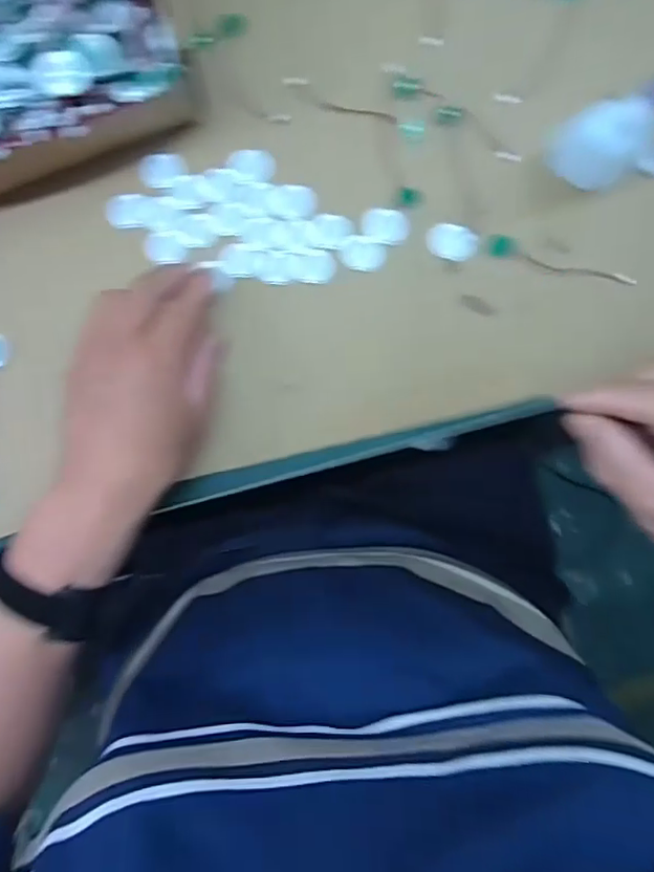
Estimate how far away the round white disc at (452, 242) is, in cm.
40.1
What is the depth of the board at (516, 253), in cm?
39.3
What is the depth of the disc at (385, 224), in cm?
40.1
